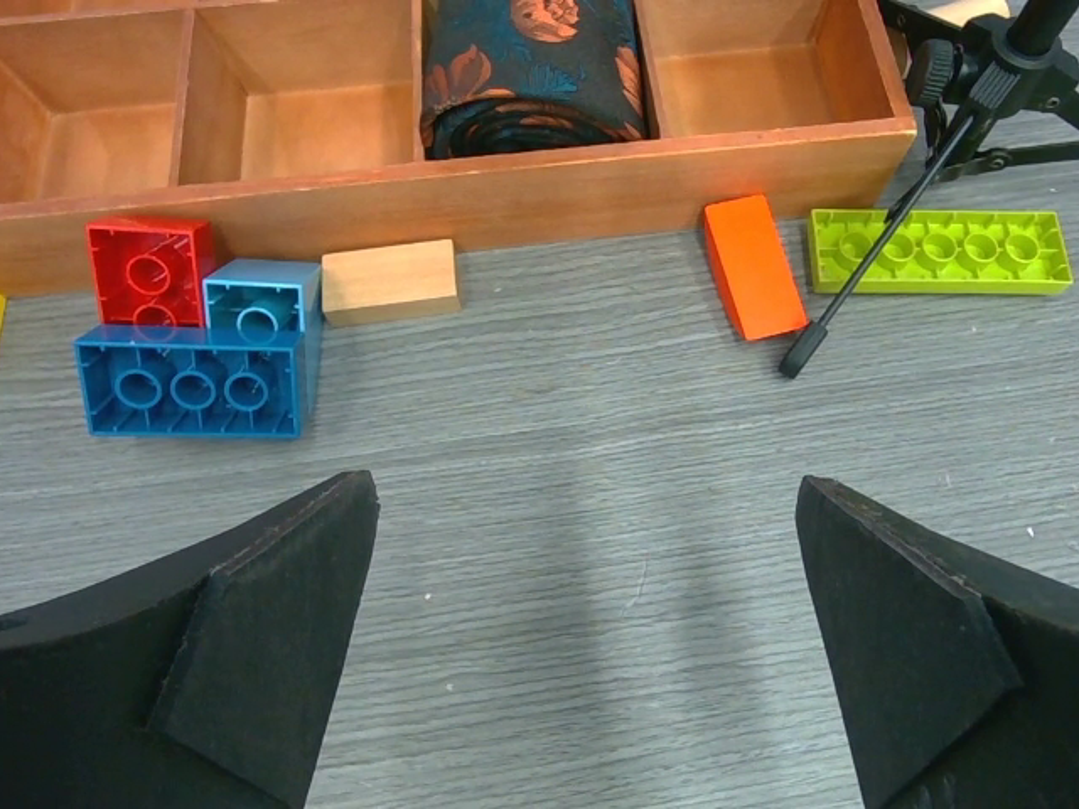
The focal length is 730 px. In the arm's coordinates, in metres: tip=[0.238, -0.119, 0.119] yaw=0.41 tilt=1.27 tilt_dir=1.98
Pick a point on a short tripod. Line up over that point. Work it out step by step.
Short tripod: pixel (992, 68)
Going straight down, the gripper lands at: (580, 582)
Offset right in the picture ≈ 0.133 m
Offset up in the picture ≈ 0.154 m
Picture right, in the arm's axes = (cos(yaw), sin(yaw)) = (cos(0.41), sin(0.41)) = (0.917, 0.399)
Picture up, in the arm's axes = (-sin(yaw), cos(yaw)) = (-0.399, 0.917)
Move = offset right × picture right + offset up × picture up = 0.133 × (0.917, 0.399) + 0.154 × (-0.399, 0.917) = (0.061, 0.194) m
New position = tip + move = (0.238, -0.119) + (0.061, 0.194) = (0.299, 0.075) m
Length of the move = √(0.061² + 0.194²) = 0.203 m
Lined up already (within 0.02 m)? 0.203 ≥ 0.02, so no
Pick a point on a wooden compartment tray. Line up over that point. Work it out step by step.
Wooden compartment tray: pixel (221, 110)
Going straight down, the gripper lands at: (580, 582)
Offset right in the picture ≈ -0.143 m
Offset up in the picture ≈ 0.177 m
Picture right, in the arm's axes = (cos(yaw), sin(yaw)) = (cos(0.41), sin(0.41)) = (0.917, 0.399)
Picture up, in the arm's axes = (-sin(yaw), cos(yaw)) = (-0.399, 0.917)
Move = offset right × picture right + offset up × picture up = -0.143 × (0.917, 0.399) + 0.177 × (-0.399, 0.917) = (-0.202, 0.105) m
New position = tip + move = (0.238, -0.119) + (-0.202, 0.105) = (0.036, -0.014) m
Length of the move = √((-0.202)² + 0.105²) = 0.228 m
Lined up already (within 0.02 m)? 0.228 ≥ 0.02, so no
